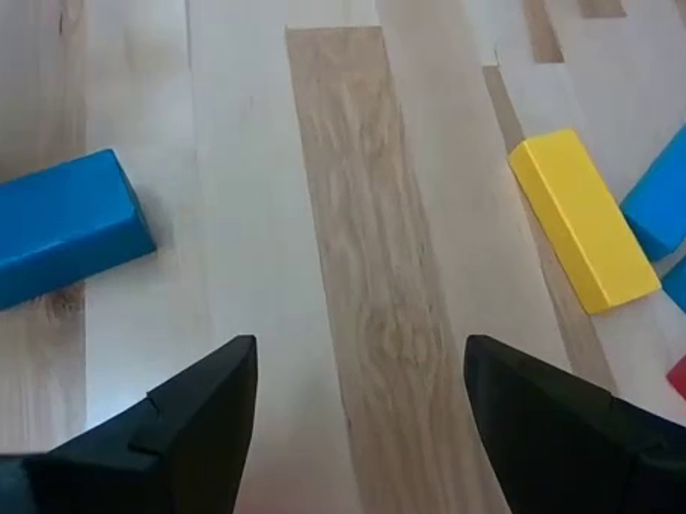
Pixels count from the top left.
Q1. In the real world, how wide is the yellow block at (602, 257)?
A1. About 29 millimetres across.

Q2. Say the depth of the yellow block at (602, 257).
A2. Estimated at 185 millimetres.

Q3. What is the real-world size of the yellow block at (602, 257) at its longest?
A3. 73 millimetres or so.

